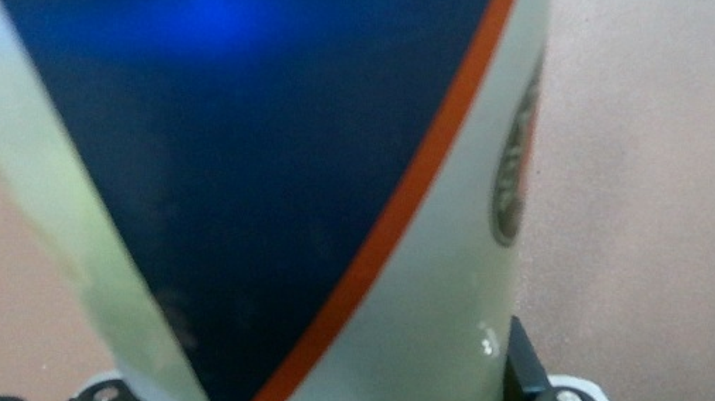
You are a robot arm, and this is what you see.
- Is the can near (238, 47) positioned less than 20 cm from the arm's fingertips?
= yes
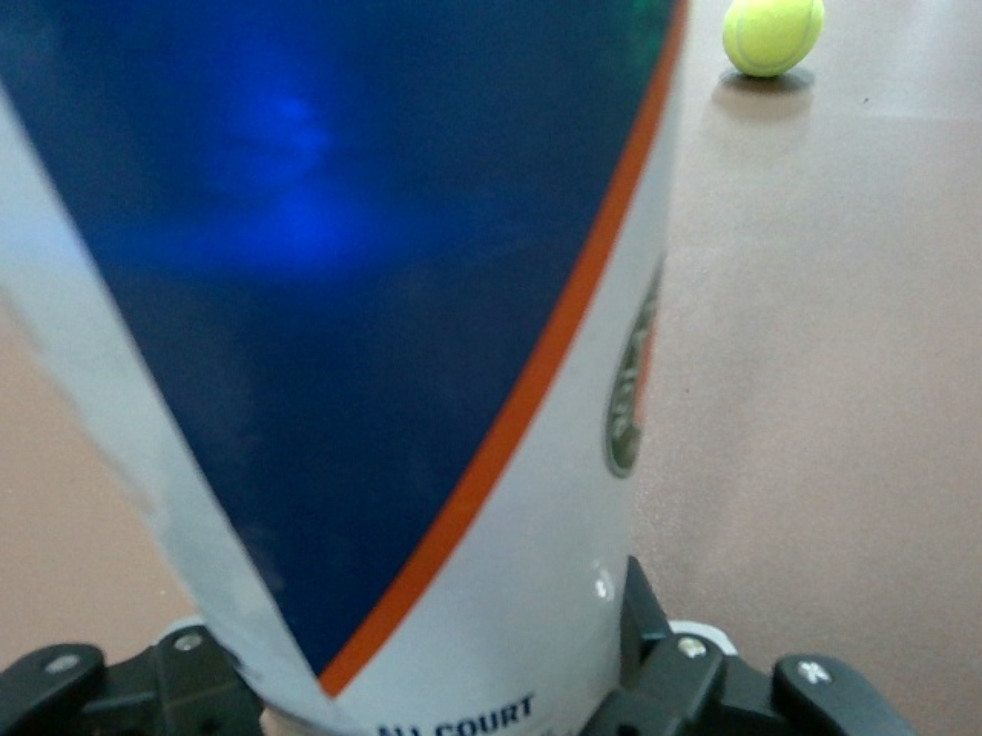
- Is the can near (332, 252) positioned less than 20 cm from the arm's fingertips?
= yes
